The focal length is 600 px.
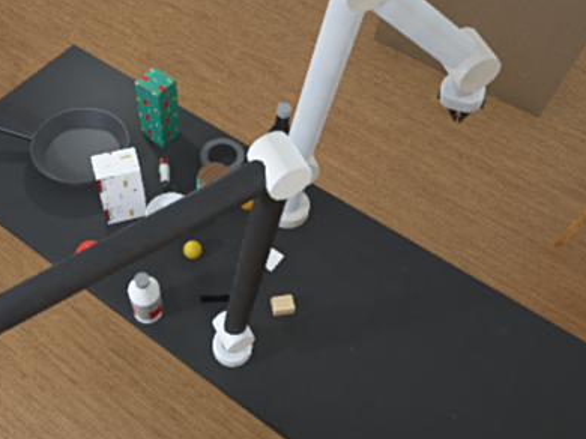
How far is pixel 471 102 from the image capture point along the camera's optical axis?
123.2cm

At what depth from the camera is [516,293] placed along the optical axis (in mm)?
2385

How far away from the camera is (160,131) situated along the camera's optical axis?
1468 millimetres

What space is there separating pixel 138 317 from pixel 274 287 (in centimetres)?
30.1

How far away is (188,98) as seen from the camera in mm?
2766

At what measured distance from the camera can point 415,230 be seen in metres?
2.494

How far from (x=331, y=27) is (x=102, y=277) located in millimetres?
552

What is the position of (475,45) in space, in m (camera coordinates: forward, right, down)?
(1.095, 0.314, -0.304)

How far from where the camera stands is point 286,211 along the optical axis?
55.07 inches

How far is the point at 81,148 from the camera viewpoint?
1.482 metres

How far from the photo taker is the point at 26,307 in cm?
70.6

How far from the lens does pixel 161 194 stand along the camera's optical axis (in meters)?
1.436

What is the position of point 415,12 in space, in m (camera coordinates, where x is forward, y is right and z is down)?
(0.991, 0.191, -0.331)

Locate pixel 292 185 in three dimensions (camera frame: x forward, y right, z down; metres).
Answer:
(0.768, -0.003, -0.043)
